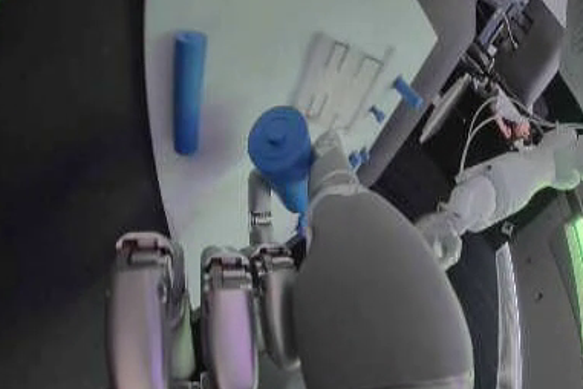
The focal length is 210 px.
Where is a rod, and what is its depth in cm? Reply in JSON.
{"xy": [187, 89], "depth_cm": 7.2}
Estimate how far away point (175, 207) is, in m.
0.134
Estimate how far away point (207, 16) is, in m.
0.068
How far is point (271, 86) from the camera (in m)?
0.126
